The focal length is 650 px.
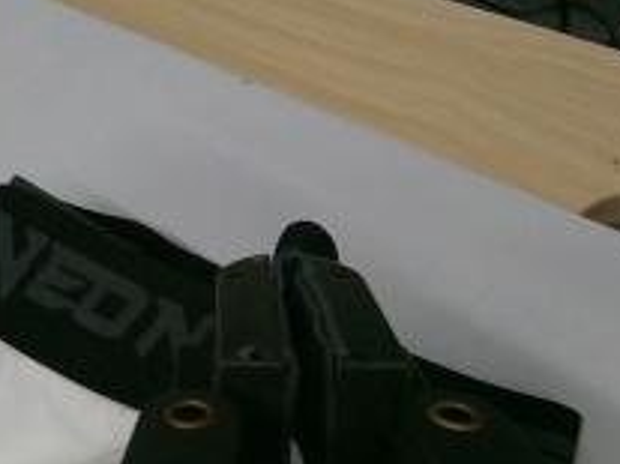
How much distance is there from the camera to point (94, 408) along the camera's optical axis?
6.91 inches

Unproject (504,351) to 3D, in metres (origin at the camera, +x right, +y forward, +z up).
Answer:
(0.051, 0.183, -0.033)

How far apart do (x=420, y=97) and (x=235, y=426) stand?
8.69 inches

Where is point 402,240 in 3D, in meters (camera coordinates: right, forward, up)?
(0.027, 0.205, -0.003)

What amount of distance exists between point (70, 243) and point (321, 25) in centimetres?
18.6

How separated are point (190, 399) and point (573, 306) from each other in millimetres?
144

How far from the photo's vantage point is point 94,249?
0.507 ft

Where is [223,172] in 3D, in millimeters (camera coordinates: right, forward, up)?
(-31, 226, 21)

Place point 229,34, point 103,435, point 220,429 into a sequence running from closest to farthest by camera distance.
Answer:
point 220,429, point 103,435, point 229,34

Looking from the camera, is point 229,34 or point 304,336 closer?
point 304,336

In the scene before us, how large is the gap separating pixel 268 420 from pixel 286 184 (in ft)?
0.488

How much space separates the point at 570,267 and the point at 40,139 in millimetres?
189

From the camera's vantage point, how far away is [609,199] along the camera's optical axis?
237mm

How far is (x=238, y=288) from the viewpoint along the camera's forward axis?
0.098 meters

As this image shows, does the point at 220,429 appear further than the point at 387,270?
No

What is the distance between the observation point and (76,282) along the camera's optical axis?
151 millimetres

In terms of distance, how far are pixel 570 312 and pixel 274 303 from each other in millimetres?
122

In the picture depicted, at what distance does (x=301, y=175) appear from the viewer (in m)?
0.223

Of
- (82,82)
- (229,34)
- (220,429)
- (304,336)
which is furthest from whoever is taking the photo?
(229,34)

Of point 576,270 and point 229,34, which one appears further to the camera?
point 229,34

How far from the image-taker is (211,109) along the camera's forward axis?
0.801ft

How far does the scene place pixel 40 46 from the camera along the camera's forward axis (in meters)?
0.274

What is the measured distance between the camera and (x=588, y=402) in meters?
0.174
